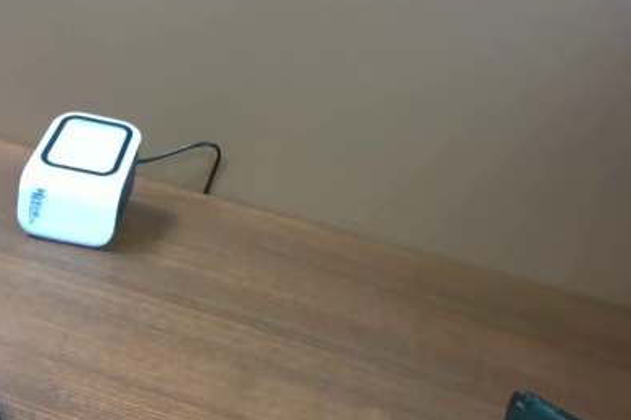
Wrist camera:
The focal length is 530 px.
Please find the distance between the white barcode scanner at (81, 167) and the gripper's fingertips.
~41.5 cm
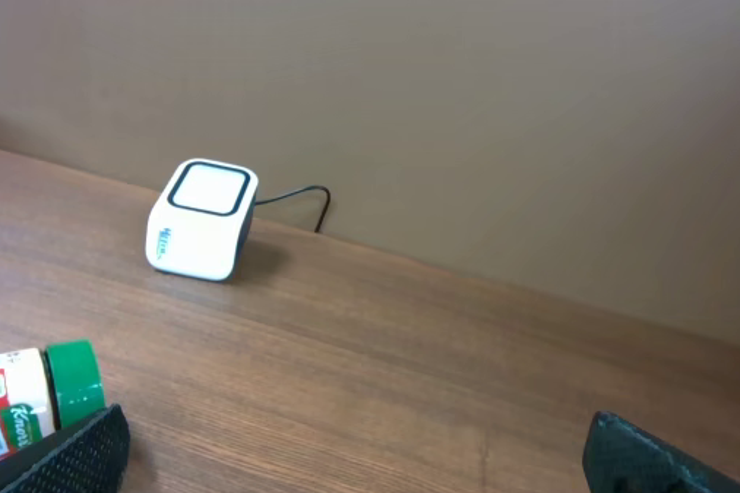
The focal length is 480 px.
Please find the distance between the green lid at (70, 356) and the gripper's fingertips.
~22.4 cm
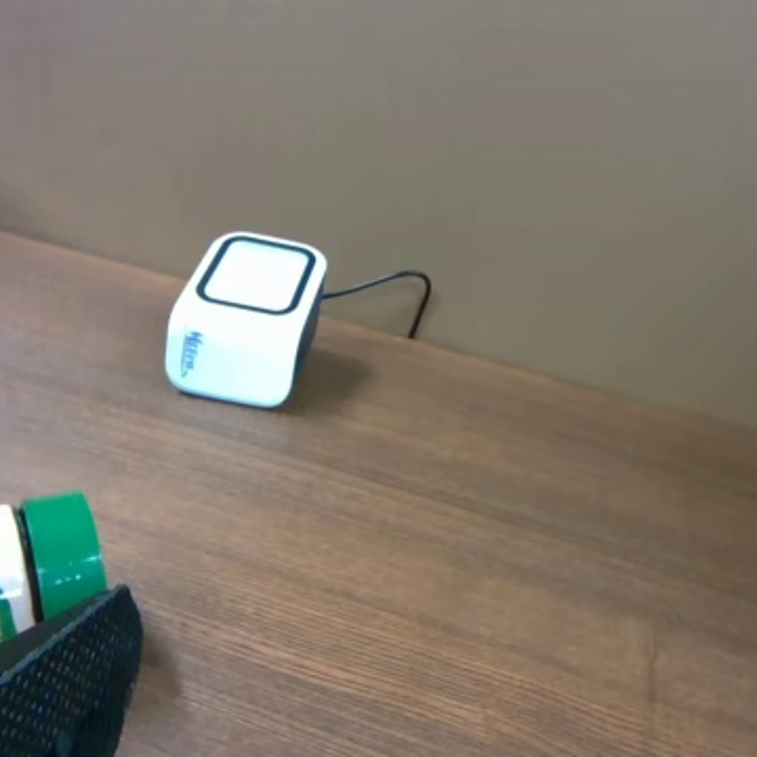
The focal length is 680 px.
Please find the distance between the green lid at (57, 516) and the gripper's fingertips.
~22.4 cm
